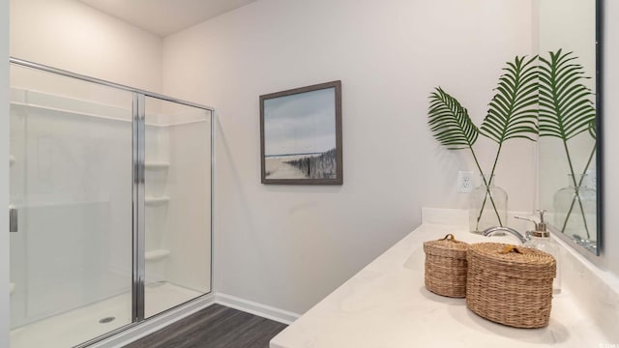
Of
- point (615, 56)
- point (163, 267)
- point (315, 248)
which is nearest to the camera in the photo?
point (615, 56)

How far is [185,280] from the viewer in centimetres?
264

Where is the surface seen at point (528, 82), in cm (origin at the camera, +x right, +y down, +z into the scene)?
(108, -45, 148)

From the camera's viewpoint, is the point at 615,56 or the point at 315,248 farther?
the point at 315,248

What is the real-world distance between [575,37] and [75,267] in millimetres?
3098

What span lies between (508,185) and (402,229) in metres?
0.61

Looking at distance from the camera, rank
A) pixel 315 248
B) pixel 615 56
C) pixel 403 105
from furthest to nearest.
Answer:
pixel 315 248 → pixel 403 105 → pixel 615 56

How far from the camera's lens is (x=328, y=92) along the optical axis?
2055 mm

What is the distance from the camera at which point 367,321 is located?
623 mm

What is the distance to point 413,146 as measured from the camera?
5.90 ft

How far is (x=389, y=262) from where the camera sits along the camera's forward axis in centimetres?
102

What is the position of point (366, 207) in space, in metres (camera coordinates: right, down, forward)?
(0.37, 0.22, 1.95)

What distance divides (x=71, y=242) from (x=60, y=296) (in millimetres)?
382

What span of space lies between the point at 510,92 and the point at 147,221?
2.63m

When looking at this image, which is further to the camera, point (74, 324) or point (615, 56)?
point (74, 324)

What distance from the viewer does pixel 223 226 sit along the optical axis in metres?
2.63

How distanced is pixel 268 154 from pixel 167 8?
1.52 m

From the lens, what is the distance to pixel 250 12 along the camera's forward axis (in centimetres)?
244

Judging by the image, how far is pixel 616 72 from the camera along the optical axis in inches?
23.8

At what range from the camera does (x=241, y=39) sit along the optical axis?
250 centimetres

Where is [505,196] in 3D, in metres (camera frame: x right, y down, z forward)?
(0.98, 0.11, 1.51)

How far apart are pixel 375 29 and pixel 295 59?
61cm

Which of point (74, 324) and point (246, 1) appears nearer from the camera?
point (74, 324)
